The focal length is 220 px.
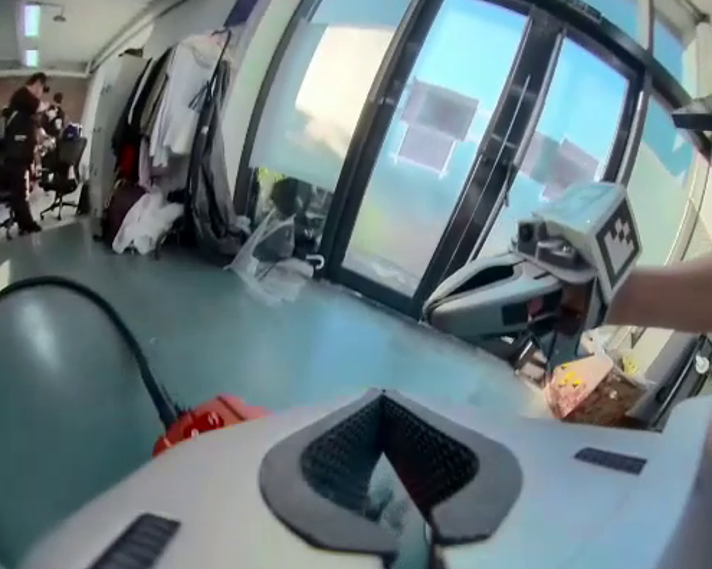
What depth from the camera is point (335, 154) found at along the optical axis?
1403 millimetres

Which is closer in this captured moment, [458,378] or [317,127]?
[458,378]

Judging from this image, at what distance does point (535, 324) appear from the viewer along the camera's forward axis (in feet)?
0.434

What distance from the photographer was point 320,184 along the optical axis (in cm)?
152.3

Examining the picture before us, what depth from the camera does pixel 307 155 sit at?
4.890 ft

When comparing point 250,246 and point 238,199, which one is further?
point 238,199

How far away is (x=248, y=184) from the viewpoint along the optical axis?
1.745 m

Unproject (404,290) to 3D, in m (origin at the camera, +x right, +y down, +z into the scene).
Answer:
(0.328, 0.043, 1.437)

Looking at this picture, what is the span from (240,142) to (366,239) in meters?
1.359

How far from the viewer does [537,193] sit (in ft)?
3.166

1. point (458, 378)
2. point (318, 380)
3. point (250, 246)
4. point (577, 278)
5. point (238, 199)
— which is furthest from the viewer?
point (238, 199)

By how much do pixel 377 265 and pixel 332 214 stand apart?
44.8 centimetres

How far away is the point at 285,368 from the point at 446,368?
838 mm

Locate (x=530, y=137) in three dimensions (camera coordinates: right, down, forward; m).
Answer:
(0.949, -0.852, 0.865)

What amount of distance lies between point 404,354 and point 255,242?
3.595 feet

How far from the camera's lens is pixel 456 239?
1198 millimetres

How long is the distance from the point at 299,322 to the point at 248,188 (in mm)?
1381

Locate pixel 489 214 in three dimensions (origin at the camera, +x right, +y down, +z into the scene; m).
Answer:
(0.756, -0.410, 1.080)

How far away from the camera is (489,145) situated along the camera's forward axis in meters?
0.968

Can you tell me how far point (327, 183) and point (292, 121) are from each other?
59.5cm

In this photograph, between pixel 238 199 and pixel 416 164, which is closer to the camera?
pixel 416 164

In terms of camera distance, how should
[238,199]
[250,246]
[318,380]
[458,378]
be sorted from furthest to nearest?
[238,199]
[250,246]
[458,378]
[318,380]

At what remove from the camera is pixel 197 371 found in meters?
0.707
